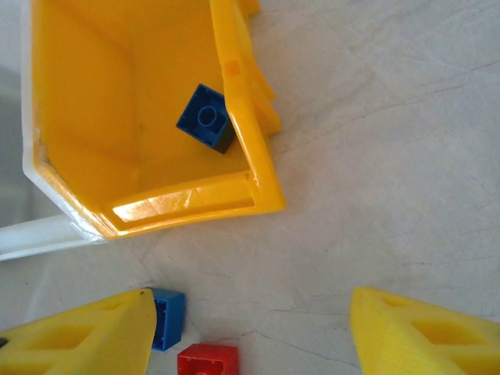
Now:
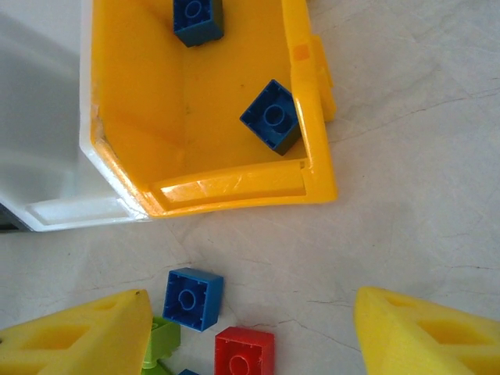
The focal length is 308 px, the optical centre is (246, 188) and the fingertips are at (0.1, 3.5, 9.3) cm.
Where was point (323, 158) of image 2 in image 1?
[266, 170]
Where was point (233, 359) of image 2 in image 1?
out of view
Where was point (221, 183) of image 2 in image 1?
[172, 199]
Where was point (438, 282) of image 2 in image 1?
[388, 281]
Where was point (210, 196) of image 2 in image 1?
[163, 213]
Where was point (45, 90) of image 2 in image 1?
out of view
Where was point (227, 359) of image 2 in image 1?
out of view
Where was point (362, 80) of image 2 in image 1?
[305, 91]
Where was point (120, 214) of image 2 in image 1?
[75, 237]
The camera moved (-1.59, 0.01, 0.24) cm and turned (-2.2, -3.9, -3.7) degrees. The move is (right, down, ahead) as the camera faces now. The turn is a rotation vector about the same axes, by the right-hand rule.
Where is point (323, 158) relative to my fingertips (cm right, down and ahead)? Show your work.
Match in image 1: (266, 170)
Lens distortion: small
With the camera's turn undone = (266, 170) rotated by (2.2, 3.9, 3.7) degrees = (289, 160)
Shift in x = 289 - 323 = -34 px
Pixels from centre = 289 - 246 = 43 px
Depth = (focal length · move right - pixels from centre · move ahead) / shift = (308 · (-1.59) - 43 · 0.24) / (-34) = (-489.72 - 10.32) / (-34) = -500.04 / (-34) = 14.7 cm
Right of the camera = (x - centre x) · depth / focal length = (323 - 246) · 14.7 / 308 = 3.7 cm
Down from the camera = (y - centre y) · depth / focal length = (158 - 188) · 14.7 / 308 = -1.4 cm
Offset = (right, down, depth) - fingertips = (3.7, -1.4, 14.7) - (0.1, 3.5, 9.3) = (3.6, -4.9, 5.4) cm
Between the fingers? no
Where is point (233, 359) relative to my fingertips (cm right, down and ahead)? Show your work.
Match in image 1: out of view, so can't triangulate
Estimated depth ≈ 18.1 cm
Right of the camera ≈ -0.8 cm
Down from the camera ≈ 10.2 cm
Offset = (right, down, depth) - fingertips = (-0.8, 10.2, 18.1) - (0.1, 3.5, 9.3) = (-0.9, 6.7, 8.8) cm
Between the fingers? no
